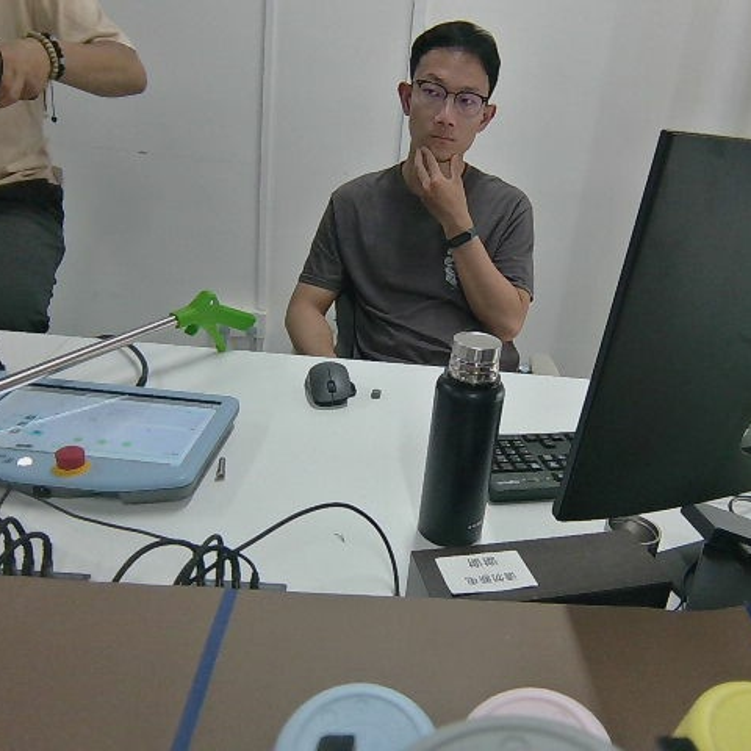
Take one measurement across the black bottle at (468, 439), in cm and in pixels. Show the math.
Physical size ≈ 6.3 cm
Edge pixels: (431, 435), (493, 443)
Size in pixels = √((493 − 431)² + (443 − 435)²) = 63 px
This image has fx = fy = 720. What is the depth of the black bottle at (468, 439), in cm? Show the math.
Depth = focal length × physical size ÷ size in pixels = 720 × 6.3 ÷ 63 = 72.0 cm
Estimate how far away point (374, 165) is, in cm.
227.1
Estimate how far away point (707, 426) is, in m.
0.613
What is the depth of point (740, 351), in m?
0.582
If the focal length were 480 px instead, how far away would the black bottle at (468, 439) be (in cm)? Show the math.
Depth = focal length × physical size ÷ size in pixels = 480 × 6.3 ÷ 63 = 48.0 cm
